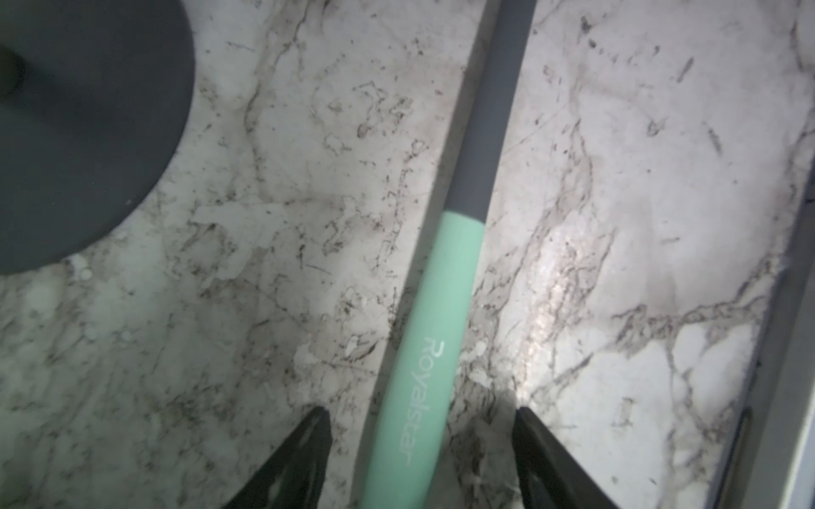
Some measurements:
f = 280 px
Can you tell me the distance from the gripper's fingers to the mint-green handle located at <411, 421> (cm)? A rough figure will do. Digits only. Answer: 2
